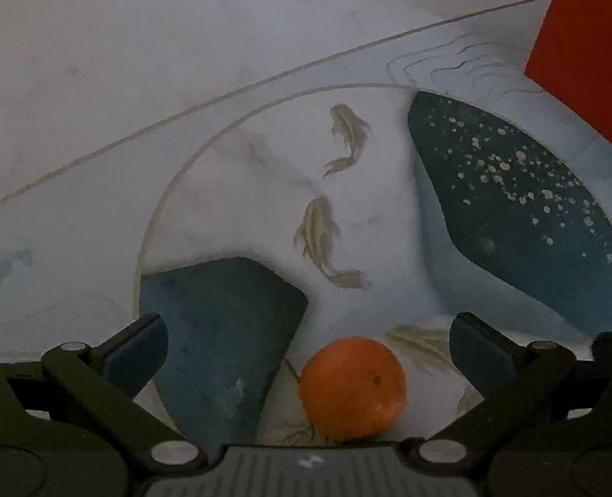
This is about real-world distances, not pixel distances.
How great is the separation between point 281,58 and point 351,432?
0.674ft

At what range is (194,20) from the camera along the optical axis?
0.870 feet

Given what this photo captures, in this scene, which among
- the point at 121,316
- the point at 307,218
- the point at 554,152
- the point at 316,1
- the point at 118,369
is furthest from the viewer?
the point at 316,1

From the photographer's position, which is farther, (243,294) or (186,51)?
(186,51)

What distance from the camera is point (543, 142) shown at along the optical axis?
0.737 ft

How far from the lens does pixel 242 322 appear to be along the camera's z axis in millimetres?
165

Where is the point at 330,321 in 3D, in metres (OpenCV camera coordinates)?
(0.009, 0.027, 0.167)

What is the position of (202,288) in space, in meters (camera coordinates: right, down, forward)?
(-0.040, 0.016, 0.171)

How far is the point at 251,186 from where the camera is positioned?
0.648 ft

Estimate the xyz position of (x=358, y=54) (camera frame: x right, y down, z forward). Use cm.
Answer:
(3.2, -11.7, 25.4)

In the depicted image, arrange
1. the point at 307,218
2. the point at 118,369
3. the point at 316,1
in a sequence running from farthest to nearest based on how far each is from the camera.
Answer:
1. the point at 316,1
2. the point at 307,218
3. the point at 118,369

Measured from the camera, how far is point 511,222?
195 mm

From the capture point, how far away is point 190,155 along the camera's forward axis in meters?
0.204

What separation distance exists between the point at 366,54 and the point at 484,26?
0.111m

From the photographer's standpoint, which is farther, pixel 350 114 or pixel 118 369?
pixel 350 114

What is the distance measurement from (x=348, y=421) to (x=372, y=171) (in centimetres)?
11.9

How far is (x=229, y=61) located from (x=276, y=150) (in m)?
0.076

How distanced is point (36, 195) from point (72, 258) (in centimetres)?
4.4

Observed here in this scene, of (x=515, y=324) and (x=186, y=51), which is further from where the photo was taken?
(x=186, y=51)

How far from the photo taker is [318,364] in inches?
5.36

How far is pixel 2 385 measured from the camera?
0.070 metres

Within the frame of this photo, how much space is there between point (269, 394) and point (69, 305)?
86mm

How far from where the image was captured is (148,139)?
20.8cm
